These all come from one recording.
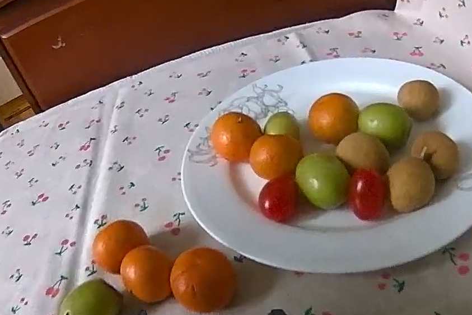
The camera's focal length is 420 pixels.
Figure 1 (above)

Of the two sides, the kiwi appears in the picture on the right.
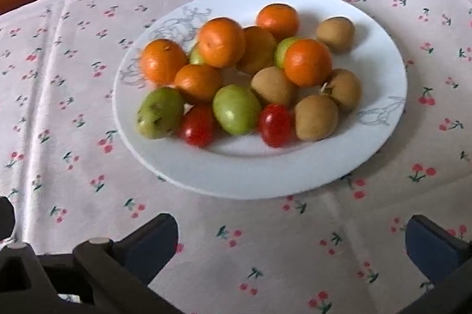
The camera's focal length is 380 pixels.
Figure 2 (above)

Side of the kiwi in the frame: right.
